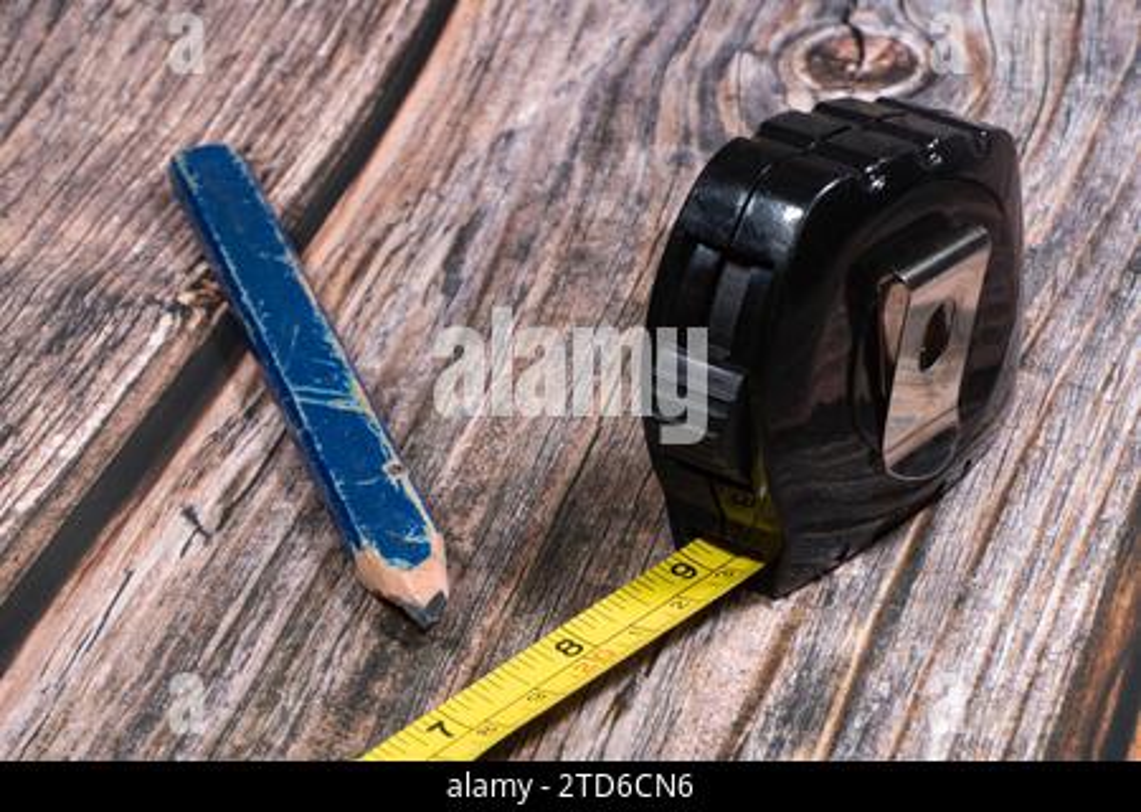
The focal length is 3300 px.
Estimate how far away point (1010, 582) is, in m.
0.550
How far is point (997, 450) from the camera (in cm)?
57.7
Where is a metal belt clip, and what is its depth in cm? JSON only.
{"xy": [929, 348], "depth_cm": 54.2}
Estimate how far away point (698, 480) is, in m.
0.537
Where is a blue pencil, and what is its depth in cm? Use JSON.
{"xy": [313, 384], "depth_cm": 57.1}
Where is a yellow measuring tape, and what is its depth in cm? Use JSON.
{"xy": [566, 658], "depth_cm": 53.0}
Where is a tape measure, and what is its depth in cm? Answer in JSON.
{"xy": [797, 374], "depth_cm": 52.0}
